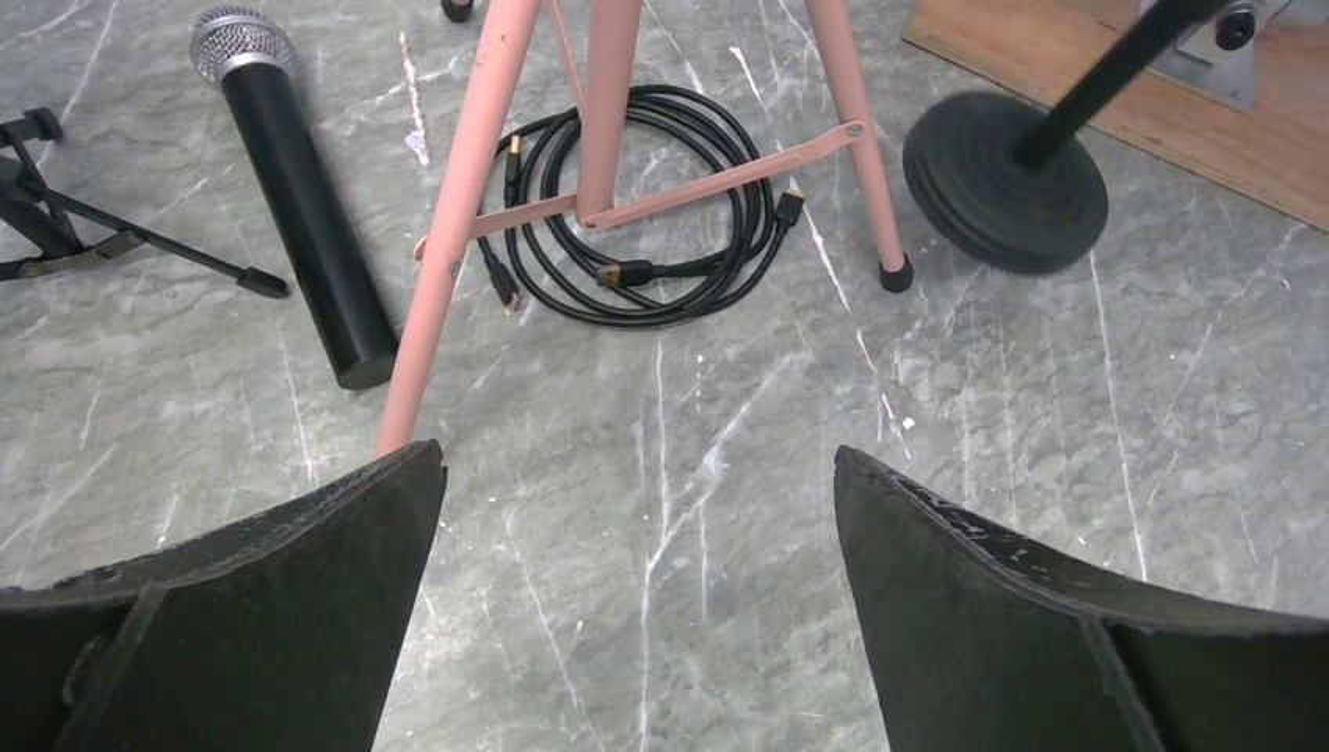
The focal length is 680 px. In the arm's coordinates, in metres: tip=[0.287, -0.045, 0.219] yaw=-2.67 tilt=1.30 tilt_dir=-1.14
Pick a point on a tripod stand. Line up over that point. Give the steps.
Tripod stand: at (43, 226)
Spot straight below the gripper: (588, 576)
Error right in the picture ≈ -0.261 m
Error up in the picture ≈ 0.142 m
Picture right, in the arm's axes = (cos(yaw), sin(yaw)) = (cos(-2.67), sin(-2.67)) = (-0.891, -0.454)
Picture up, in the arm's axes = (-sin(yaw), cos(yaw)) = (0.454, -0.891)
Move = error right · picture right + error up · picture up = -0.261 · (-0.891, -0.454) + 0.142 · (0.454, -0.891) = (0.297, -0.008) m
Goal = tip + move = (0.287, -0.045) + (0.297, -0.008) = (0.584, -0.053) m
Length of the move = √(0.297² + (-0.008)²) = 0.297 m
Lined up before the move (within 0.02 m)? 0.297 ≥ 0.02, so no
